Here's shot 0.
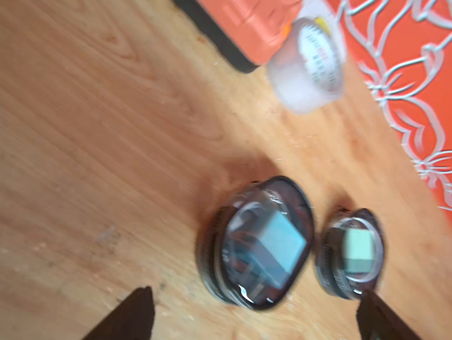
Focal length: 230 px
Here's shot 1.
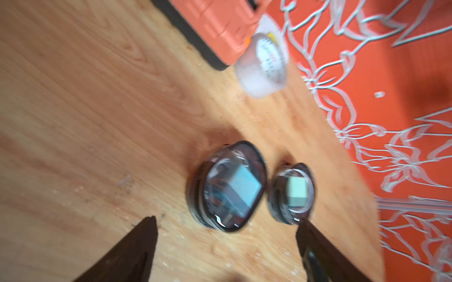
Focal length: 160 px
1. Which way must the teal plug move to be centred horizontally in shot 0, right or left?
Left
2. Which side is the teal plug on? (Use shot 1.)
Right
